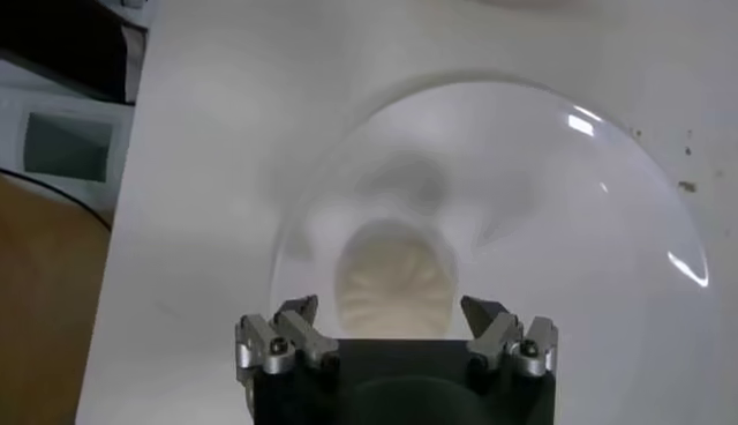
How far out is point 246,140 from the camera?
290 mm

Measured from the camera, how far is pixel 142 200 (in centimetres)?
27.9

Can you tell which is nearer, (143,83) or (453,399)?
(453,399)

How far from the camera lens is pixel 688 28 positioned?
1.070 ft

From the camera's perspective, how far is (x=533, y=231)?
29.2 centimetres

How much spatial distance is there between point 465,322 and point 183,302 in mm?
207

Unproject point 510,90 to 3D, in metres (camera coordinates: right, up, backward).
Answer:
(0.102, 0.092, -0.281)

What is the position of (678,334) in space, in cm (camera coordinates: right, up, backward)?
(23.3, -9.2, -28.6)

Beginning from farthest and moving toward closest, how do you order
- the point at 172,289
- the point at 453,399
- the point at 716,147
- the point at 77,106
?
the point at 77,106, the point at 716,147, the point at 172,289, the point at 453,399

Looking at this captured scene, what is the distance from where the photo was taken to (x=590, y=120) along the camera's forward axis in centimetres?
28.6

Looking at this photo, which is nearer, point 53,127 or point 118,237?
point 118,237

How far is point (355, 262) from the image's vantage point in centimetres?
27.3

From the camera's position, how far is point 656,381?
28.3cm

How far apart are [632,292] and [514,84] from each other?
184 millimetres

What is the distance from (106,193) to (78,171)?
0.233 feet

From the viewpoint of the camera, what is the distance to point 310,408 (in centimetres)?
12.5

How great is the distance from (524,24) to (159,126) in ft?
1.006

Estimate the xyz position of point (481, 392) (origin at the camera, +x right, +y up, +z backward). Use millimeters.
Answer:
(39, -63, -134)

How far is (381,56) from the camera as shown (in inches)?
12.04

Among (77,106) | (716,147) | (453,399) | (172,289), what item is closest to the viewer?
(453,399)

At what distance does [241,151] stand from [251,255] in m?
0.080

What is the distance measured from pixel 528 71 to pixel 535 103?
0.148 feet

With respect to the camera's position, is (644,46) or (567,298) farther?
(644,46)
